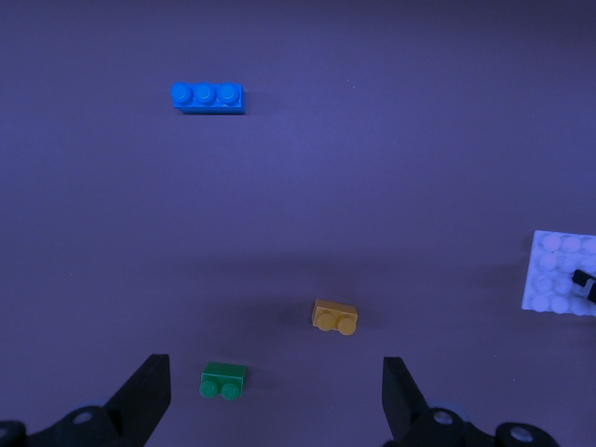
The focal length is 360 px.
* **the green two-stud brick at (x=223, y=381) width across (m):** 0.065
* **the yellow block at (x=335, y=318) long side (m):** 0.066
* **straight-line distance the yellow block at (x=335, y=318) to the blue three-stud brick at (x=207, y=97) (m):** 0.354
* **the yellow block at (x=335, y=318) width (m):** 0.042
